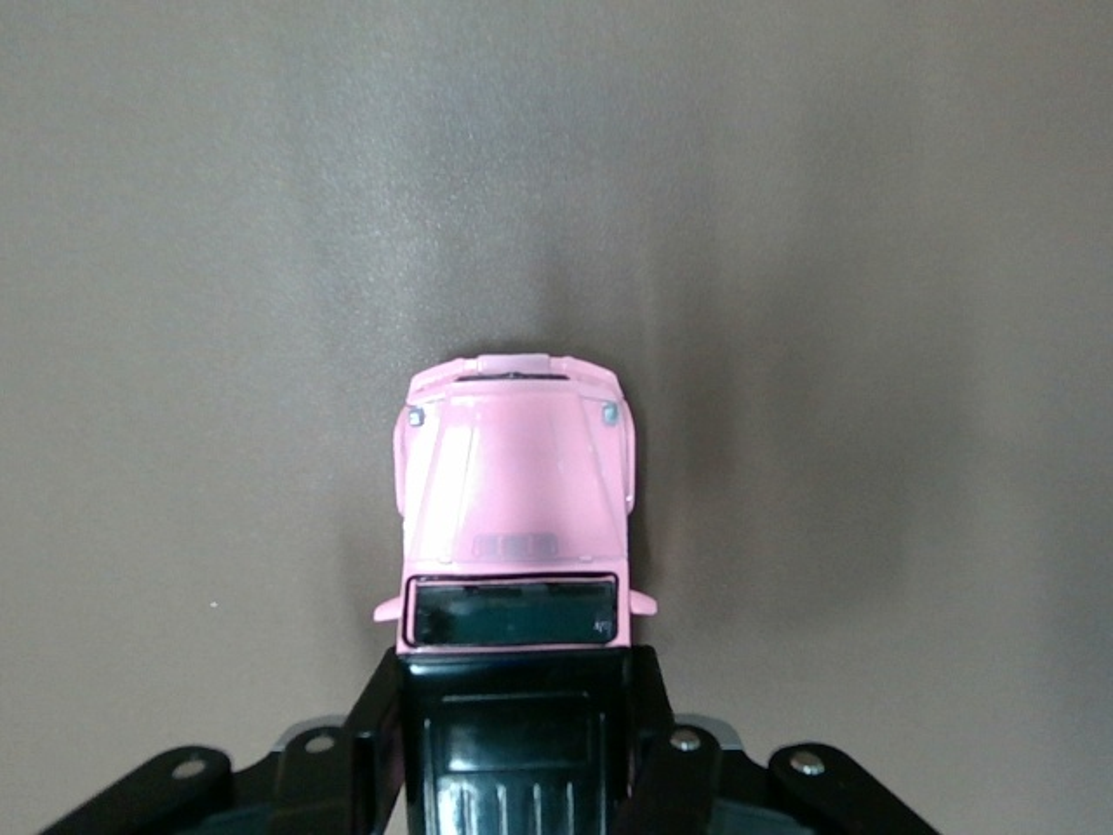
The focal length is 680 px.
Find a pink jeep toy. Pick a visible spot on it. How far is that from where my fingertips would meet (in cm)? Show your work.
Where the fingertips would meet: pixel (519, 680), depth: about 16.4 cm
Pink jeep toy: pixel (512, 444), depth: about 13.3 cm
Forward = object depth - fingertip depth = 13.3 - 16.4 = -3.1 cm
Right of the fingertips: about 0.1 cm
Down from the fingertips: about -5.8 cm
Straight-line distance = sqrt(forward^2 + right^2 + down^2) = sqrt((-3.1)^2 + 0.1^2 + (-5.8)^2) = 6.6 cm
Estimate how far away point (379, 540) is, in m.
0.17
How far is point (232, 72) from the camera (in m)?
0.15
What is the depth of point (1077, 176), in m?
0.15
